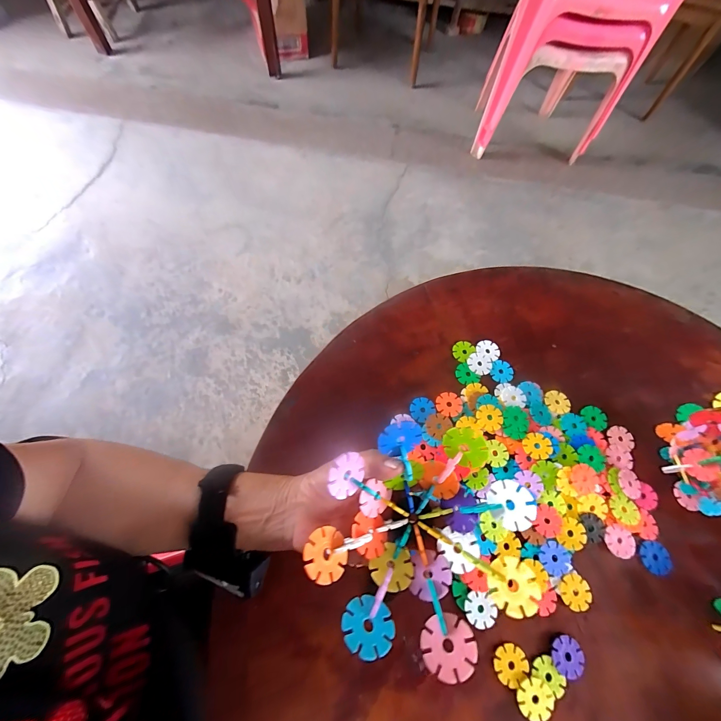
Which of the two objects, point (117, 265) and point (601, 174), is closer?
point (117, 265)

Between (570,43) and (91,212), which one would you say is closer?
(570,43)

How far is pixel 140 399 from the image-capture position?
91.5 cm

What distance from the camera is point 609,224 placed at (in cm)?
123.6

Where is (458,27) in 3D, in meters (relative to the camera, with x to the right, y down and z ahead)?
(0.497, -1.691, 1.601)

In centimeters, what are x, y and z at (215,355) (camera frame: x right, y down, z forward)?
(-44.4, -1.6, 96.5)

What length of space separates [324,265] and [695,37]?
180.9 cm

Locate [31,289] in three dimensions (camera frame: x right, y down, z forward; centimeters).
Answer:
(-103.4, -22.3, 98.9)

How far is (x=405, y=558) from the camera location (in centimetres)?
23.7

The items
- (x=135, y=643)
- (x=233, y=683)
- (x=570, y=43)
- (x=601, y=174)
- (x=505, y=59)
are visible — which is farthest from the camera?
(x=601, y=174)

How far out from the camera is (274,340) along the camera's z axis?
3.351 ft

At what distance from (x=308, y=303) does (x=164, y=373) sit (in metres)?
0.494

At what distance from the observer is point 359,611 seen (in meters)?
0.201

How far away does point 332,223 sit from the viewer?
122.8 centimetres

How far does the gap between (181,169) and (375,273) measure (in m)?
0.895

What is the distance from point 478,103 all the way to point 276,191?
1.000m

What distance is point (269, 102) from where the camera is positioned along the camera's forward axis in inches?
55.46

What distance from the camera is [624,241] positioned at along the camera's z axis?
1208 mm

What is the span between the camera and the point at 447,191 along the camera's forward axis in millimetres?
1280

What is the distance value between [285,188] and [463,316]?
1065mm

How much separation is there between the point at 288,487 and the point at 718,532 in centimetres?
48.0

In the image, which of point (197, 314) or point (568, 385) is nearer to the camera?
point (568, 385)

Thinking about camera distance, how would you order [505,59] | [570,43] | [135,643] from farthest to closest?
[505,59] → [570,43] → [135,643]
